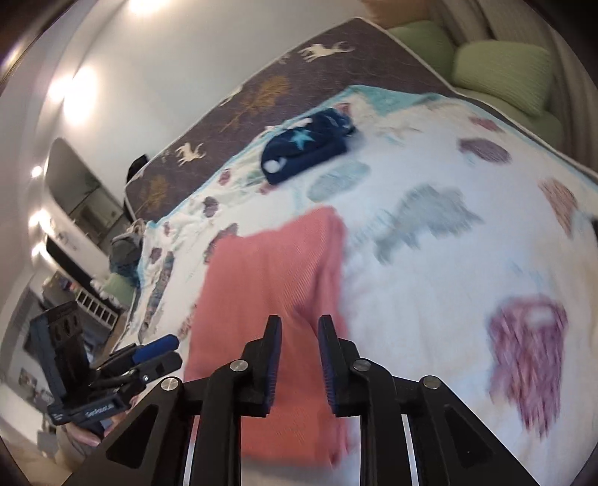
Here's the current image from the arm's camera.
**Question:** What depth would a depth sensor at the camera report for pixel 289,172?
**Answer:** about 44.8cm

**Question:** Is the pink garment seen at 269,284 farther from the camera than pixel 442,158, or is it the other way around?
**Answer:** pixel 442,158

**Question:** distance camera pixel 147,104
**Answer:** about 102.4cm

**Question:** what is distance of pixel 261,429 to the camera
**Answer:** about 14.0cm

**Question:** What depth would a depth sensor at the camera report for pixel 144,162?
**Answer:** about 123.8cm

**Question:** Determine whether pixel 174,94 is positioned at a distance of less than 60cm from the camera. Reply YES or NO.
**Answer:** NO

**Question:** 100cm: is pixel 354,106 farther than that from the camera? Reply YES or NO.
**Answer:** NO

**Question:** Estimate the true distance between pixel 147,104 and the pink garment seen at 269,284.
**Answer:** about 170.9cm

